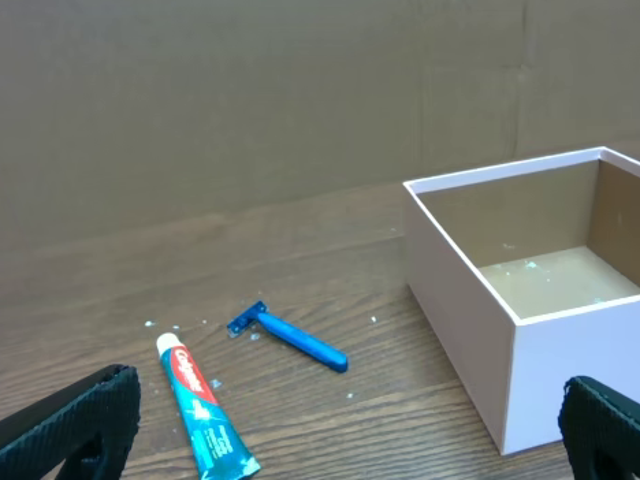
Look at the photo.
the toothpaste tube relative to gripper	73 mm left, 166 mm down and 108 mm forward
fingertip-to-razor lateral offset	33 mm left
sensor-to-razor distance	345 mm
